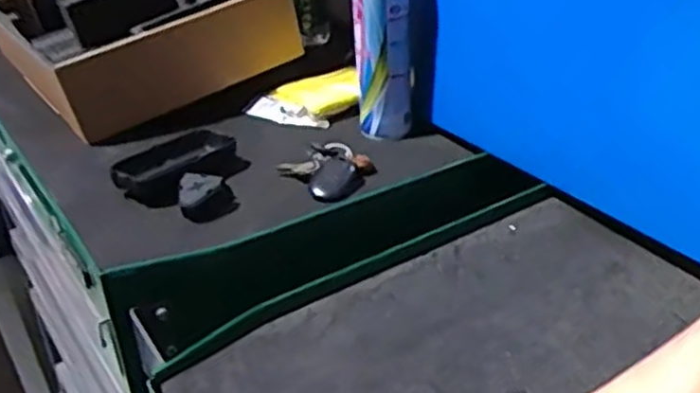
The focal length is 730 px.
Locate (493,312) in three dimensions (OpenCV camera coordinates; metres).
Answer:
(0.097, 0.078, 0.484)

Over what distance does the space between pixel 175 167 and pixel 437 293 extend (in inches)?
12.11

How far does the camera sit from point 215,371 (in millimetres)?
445

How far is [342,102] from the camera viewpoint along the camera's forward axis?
79.1 centimetres

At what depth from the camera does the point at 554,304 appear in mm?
488

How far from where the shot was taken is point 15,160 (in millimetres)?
840

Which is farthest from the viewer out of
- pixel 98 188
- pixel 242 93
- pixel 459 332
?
pixel 242 93

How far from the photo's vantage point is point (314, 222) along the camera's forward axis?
0.591m

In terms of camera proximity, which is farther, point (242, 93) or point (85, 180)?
point (242, 93)

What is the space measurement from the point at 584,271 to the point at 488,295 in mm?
75

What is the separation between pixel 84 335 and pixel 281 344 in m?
0.913

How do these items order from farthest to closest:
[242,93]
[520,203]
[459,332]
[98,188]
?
[242,93], [98,188], [520,203], [459,332]

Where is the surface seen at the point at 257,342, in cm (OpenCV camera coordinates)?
(-5.9, 9.3, 47.1)

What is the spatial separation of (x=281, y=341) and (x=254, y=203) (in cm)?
20.4

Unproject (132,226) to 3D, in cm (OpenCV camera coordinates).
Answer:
(-18.7, 2.6, 64.4)

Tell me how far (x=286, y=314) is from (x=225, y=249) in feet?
0.302

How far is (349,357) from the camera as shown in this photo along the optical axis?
454mm

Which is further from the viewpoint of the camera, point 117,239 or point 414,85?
point 414,85

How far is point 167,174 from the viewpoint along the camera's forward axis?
2.223ft

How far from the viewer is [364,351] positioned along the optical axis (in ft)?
1.506

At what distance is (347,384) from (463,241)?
176mm

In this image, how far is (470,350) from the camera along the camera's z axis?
45.3cm
